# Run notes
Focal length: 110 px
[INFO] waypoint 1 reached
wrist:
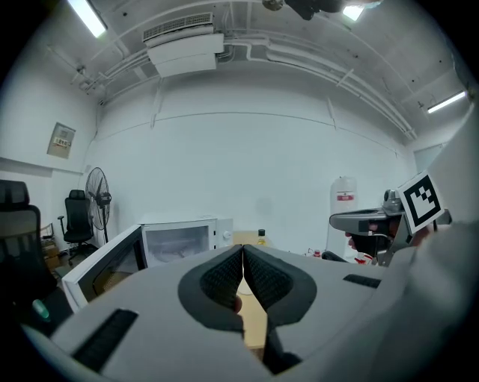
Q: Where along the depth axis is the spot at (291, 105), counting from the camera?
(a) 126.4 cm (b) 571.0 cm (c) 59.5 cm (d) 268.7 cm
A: a
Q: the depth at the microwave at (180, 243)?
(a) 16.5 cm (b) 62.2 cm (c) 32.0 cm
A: b
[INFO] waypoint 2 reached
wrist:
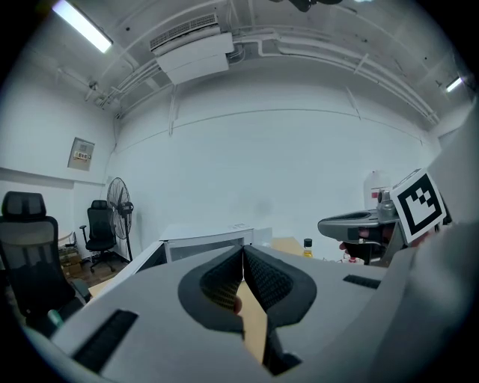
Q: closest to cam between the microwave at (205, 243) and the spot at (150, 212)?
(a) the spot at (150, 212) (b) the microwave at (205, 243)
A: b
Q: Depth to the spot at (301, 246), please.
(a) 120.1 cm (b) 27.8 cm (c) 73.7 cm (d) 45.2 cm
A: c
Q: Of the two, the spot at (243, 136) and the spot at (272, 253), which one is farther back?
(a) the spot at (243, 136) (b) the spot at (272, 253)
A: a
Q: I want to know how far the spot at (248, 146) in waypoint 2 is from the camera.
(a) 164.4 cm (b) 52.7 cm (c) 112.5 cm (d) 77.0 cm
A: c
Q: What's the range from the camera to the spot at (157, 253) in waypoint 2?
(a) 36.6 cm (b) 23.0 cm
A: b
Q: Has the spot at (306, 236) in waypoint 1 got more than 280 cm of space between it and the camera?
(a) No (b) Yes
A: a
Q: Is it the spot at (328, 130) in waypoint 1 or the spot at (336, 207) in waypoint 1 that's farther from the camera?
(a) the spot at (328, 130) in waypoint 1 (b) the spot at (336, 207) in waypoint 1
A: a
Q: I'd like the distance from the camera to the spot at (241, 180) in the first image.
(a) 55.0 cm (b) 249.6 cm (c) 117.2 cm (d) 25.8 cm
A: c
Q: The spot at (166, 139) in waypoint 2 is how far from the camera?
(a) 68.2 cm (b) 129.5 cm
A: b
